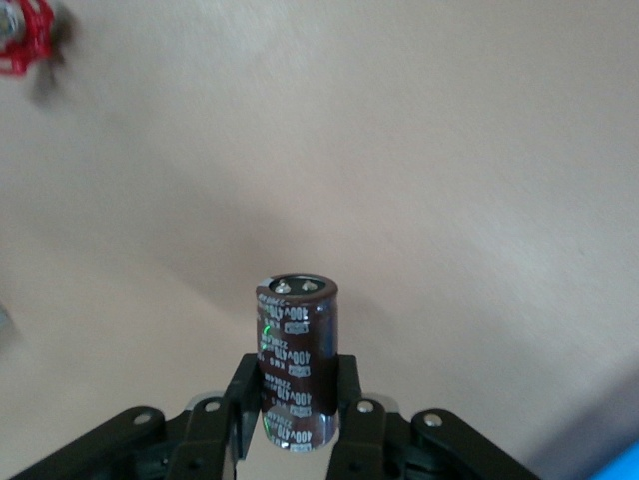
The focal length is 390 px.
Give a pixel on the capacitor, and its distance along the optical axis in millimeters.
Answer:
(299,365), 138 millimeters

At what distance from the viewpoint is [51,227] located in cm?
22.2

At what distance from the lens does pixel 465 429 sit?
0.347ft

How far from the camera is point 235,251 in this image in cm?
21.9

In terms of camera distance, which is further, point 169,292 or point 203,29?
point 169,292

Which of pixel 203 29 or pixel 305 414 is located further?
pixel 203 29

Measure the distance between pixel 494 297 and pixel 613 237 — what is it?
0.225 ft

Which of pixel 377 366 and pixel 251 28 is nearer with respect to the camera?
pixel 251 28

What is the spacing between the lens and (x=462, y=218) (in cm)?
20.7

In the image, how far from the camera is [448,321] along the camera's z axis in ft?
0.721

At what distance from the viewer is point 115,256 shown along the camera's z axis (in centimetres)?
22.4

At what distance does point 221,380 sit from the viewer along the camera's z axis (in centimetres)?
23.6

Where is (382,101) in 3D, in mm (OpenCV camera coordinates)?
(31, -73, 198)

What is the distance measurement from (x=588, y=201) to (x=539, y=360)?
9.3 cm

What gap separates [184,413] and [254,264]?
4.19 inches

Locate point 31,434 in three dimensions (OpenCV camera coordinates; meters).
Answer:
(-0.191, 0.125, 0.253)

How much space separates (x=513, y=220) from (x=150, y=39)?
0.698 ft

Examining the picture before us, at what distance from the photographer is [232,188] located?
212 mm
